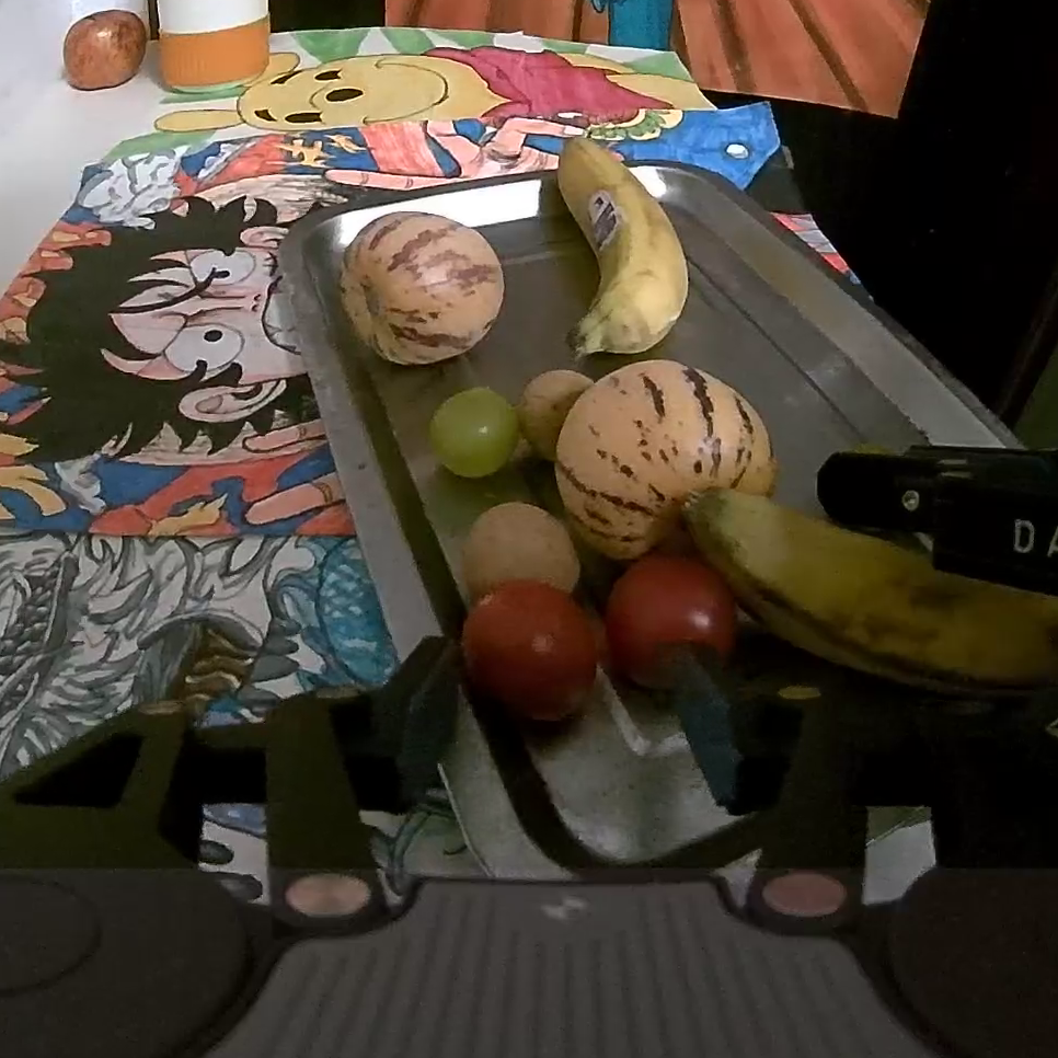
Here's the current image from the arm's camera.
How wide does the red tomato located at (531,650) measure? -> I'd estimate 30 millimeters.
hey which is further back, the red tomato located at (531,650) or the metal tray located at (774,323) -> The metal tray is farther.
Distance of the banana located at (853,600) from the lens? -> It's roughly 176 millimeters from the lens.
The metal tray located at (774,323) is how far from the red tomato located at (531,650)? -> About 189 millimeters.
